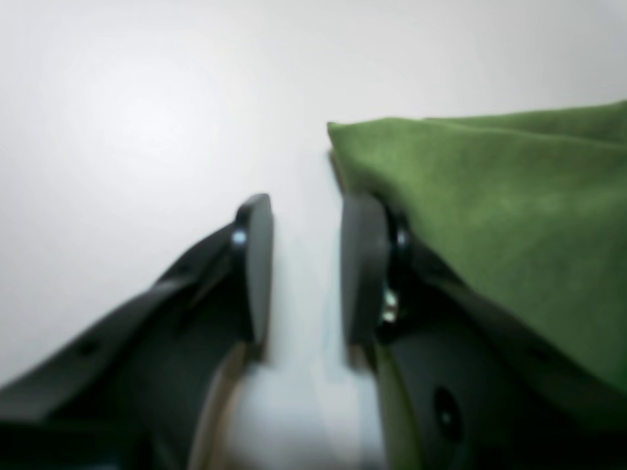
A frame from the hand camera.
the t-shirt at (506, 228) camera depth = 13.7cm
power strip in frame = no
